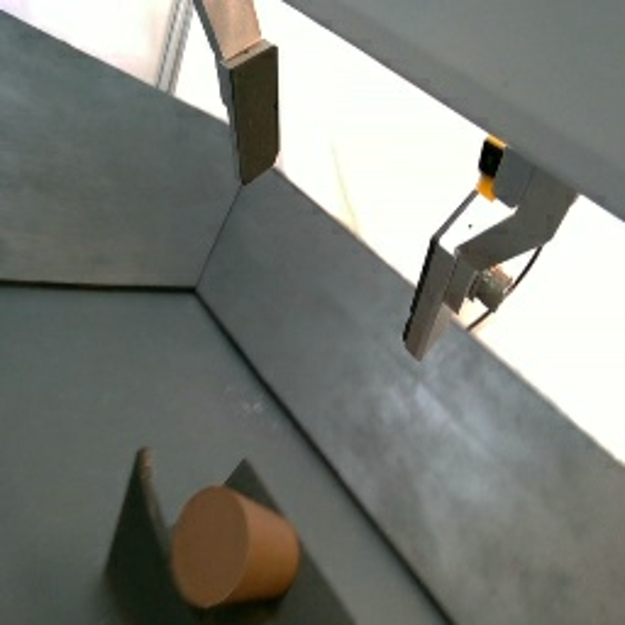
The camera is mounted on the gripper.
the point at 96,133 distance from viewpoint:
44 cm
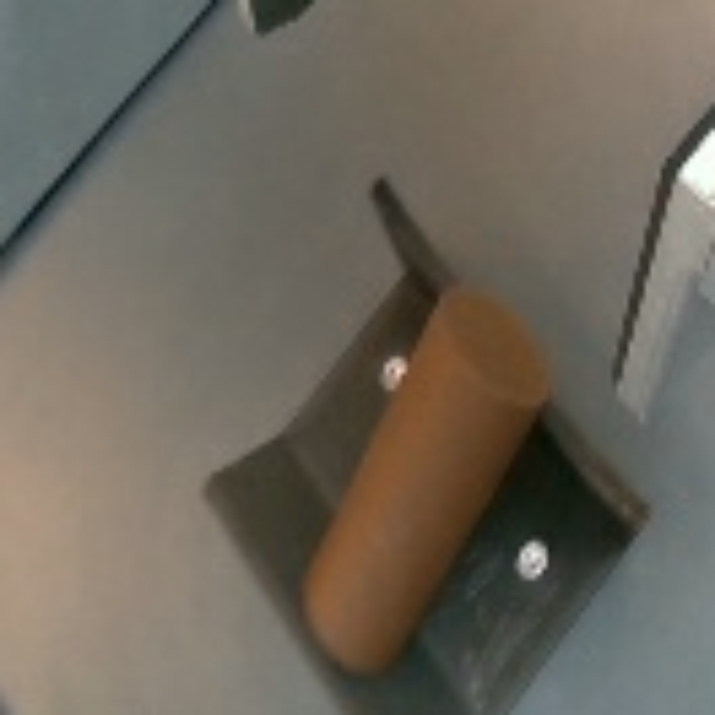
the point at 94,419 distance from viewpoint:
38 cm
